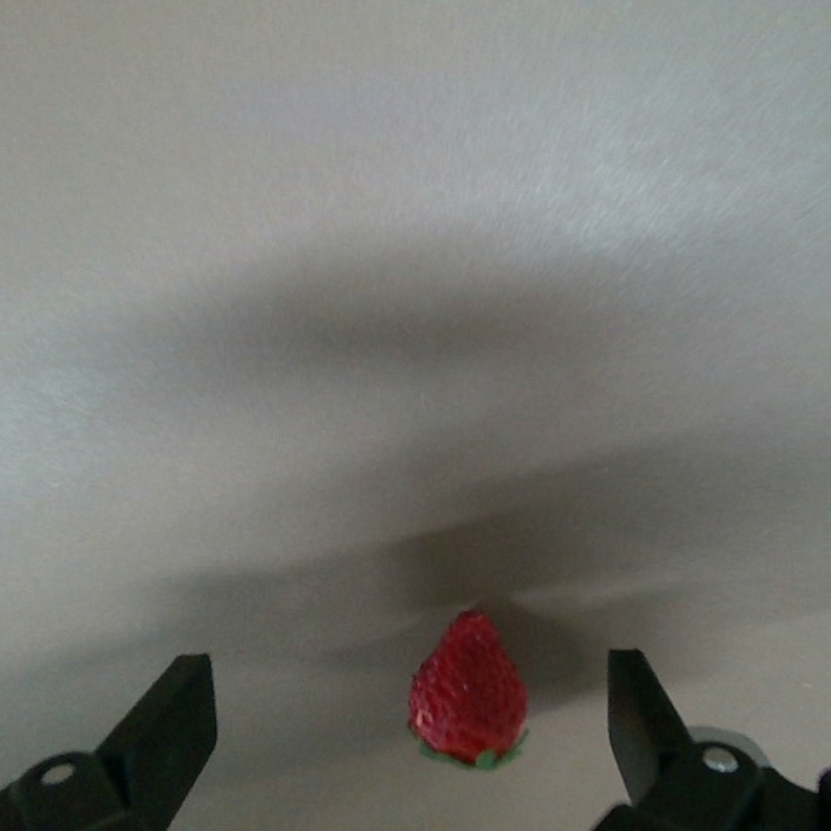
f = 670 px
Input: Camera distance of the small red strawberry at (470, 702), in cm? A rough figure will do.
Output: 16 cm
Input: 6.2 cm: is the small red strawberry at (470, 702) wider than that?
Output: no
